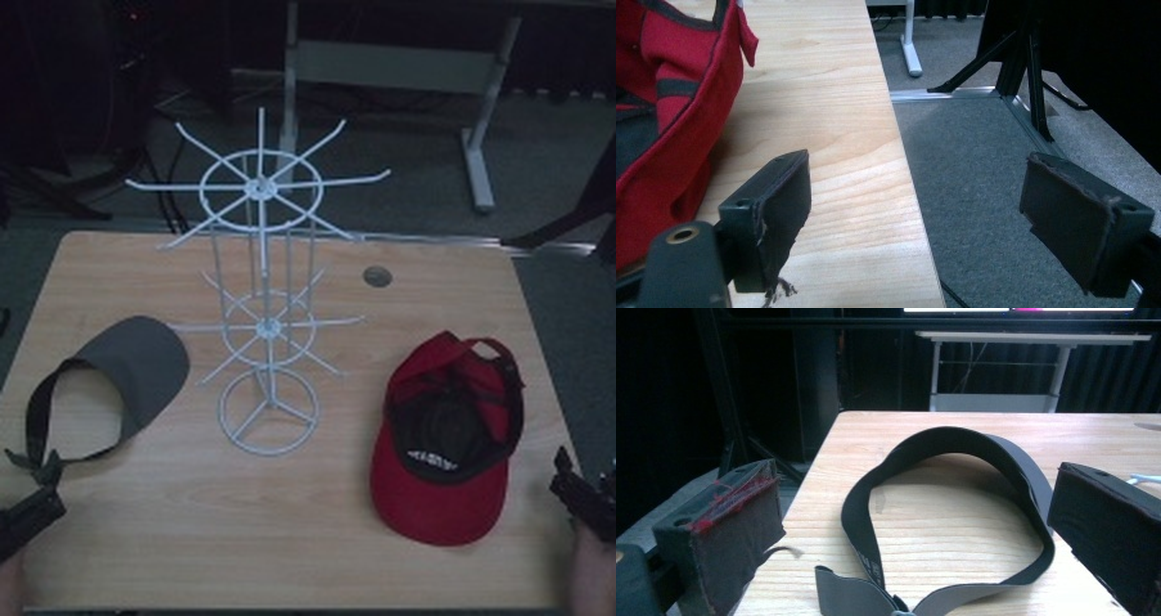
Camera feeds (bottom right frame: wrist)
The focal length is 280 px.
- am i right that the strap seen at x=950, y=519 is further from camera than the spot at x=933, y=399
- No.
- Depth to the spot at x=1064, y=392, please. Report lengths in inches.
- 83.6 inches.
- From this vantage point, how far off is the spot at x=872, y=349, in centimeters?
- 170.5 centimeters.
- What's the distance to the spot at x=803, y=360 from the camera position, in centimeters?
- 133.2 centimeters.
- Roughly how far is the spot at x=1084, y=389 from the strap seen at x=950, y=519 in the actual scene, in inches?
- 95.4 inches.
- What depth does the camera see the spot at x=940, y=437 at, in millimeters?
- 248 millimeters.
